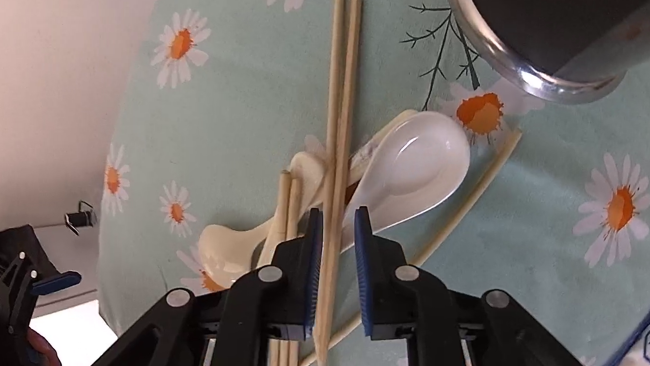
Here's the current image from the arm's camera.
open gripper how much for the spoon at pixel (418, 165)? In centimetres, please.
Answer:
3 centimetres
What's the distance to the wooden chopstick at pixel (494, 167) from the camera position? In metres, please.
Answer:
0.12 metres
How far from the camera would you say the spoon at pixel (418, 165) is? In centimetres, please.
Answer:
12 centimetres
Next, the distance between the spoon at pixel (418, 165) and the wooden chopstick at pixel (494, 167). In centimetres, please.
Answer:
4 centimetres
